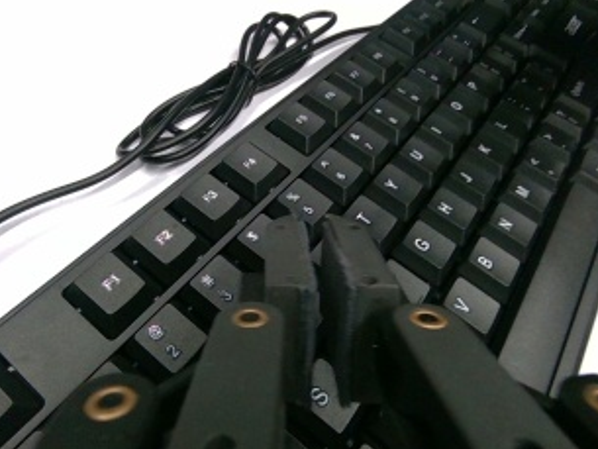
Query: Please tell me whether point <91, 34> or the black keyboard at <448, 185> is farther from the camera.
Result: point <91, 34>
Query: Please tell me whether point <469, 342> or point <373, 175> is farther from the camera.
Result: point <373, 175>
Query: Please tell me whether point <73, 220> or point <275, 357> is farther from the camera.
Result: point <73, 220>
